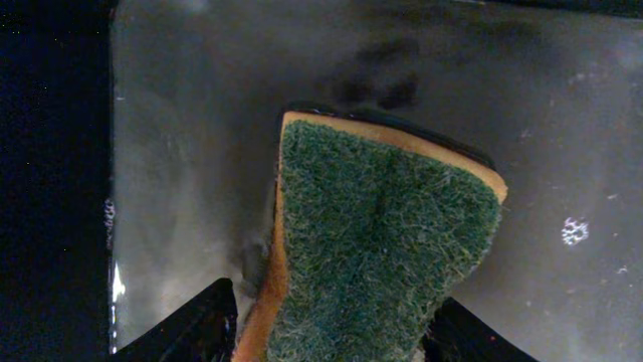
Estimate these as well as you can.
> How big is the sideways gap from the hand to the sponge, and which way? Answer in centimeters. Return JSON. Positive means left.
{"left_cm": -1.6}
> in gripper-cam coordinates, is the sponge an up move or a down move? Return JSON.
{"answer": "up"}
